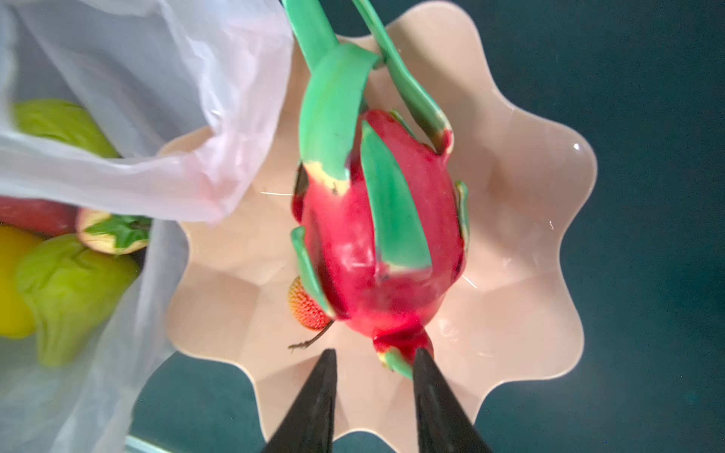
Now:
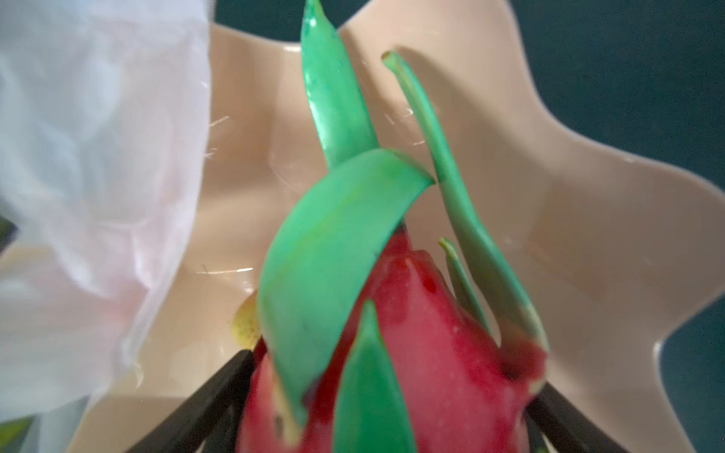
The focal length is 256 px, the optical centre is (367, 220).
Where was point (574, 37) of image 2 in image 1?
[525, 25]
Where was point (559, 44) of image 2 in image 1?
[514, 30]
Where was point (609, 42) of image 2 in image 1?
[550, 29]
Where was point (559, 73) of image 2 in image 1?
[515, 50]
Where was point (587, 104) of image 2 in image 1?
[535, 71]
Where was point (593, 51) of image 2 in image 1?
[538, 35]
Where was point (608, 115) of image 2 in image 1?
[549, 79]
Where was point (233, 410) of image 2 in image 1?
on the gripper
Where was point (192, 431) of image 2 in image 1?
on the gripper
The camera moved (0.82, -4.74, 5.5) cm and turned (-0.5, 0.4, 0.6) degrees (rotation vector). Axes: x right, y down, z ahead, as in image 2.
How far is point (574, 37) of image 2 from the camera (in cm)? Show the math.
In image 1: (525, 25)
Lens distortion: small, but non-square pixels can throw off triangulation
Estimated depth ≈ 12.2 cm
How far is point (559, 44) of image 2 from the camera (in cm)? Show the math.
In image 1: (514, 30)
Lens distortion: small, but non-square pixels can throw off triangulation
Estimated depth ≈ 12.1 cm
